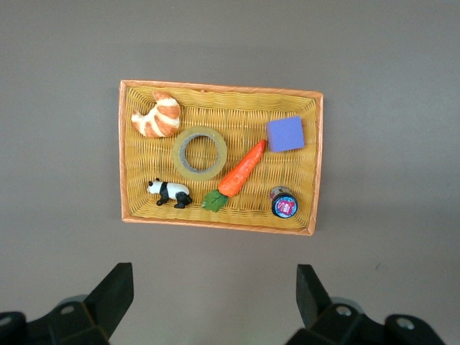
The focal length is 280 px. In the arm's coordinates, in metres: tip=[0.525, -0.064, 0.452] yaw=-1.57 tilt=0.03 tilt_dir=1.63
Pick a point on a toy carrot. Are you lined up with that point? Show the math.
Toy carrot: at (231, 185)
Going straight down, the gripper lands at: (233, 187)
Offset right in the image: about -0.004 m
Offset up in the image: about 0.005 m
Image right, in the arm's axes = (cos(yaw), sin(yaw)) = (cos(-1.57), sin(-1.57)) = (0.001, -1.000)
Image up, in the arm's axes = (-sin(yaw), cos(yaw)) = (1.000, 0.001)
Move = offset right * image right + offset up * image up = -0.004 * (0.001, -1.000) + 0.005 * (1.000, 0.001) = (0.005, 0.004) m
Target = tip + move = (0.525, -0.064) + (0.005, 0.004) = (0.530, -0.060) m
Length of the move = sqrt(0.005^2 + 0.004^2) = 0.006 m
Lined up (within 0.02 m)? 0.006 < 0.02, so yes
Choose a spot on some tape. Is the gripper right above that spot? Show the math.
Tape: at (189, 134)
Going straight down, the gripper lands at: (233, 187)
Offset right in the image: about -0.084 m
Offset up in the image: about 0.110 m
Image right, in the arm's axes = (cos(yaw), sin(yaw)) = (cos(-1.57), sin(-1.57)) = (0.001, -1.000)
Image up, in the arm's axes = (-sin(yaw), cos(yaw)) = (1.000, 0.001)
Move = offset right * image right + offset up * image up = -0.084 * (0.001, -1.000) + 0.110 * (1.000, 0.001) = (0.110, 0.084) m
Target = tip + move = (0.525, -0.064) + (0.110, 0.084) = (0.635, 0.020) m
Length of the move = sqrt(0.110^2 + 0.084^2) = 0.138 m
Lined up (within 0.02 m)? 0.138 >= 0.02, so no
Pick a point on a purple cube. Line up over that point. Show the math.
Purple cube: at (284, 132)
Going straight down, the gripper lands at: (233, 187)
Offset right in the image: about 0.103 m
Offset up in the image: about 0.108 m
Image right, in the arm's axes = (cos(yaw), sin(yaw)) = (cos(-1.57), sin(-1.57)) = (0.001, -1.000)
Image up, in the arm's axes = (-sin(yaw), cos(yaw)) = (1.000, 0.001)
Move = offset right * image right + offset up * image up = 0.103 * (0.001, -1.000) + 0.108 * (1.000, 0.001) = (0.108, -0.103) m
Target = tip + move = (0.525, -0.064) + (0.108, -0.103) = (0.633, -0.167) m
Length of the move = sqrt(0.108^2 + (-0.103)^2) = 0.149 m
Lined up before the move (within 0.02 m)? 0.149 >= 0.02, so no
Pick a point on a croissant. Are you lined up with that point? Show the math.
Croissant: at (162, 121)
Going straight down, the gripper lands at: (233, 187)
Offset right in the image: about -0.138 m
Offset up in the image: about 0.137 m
Image right, in the arm's axes = (cos(yaw), sin(yaw)) = (cos(-1.57), sin(-1.57)) = (0.001, -1.000)
Image up, in the arm's axes = (-sin(yaw), cos(yaw)) = (1.000, 0.001)
Move = offset right * image right + offset up * image up = -0.138 * (0.001, -1.000) + 0.137 * (1.000, 0.001) = (0.137, 0.138) m
Target = tip + move = (0.525, -0.064) + (0.137, 0.138) = (0.662, 0.074) m
Length of the move = sqrt(0.137^2 + 0.138^2) = 0.194 m
Lined up (within 0.02 m)? 0.194 >= 0.02, so no
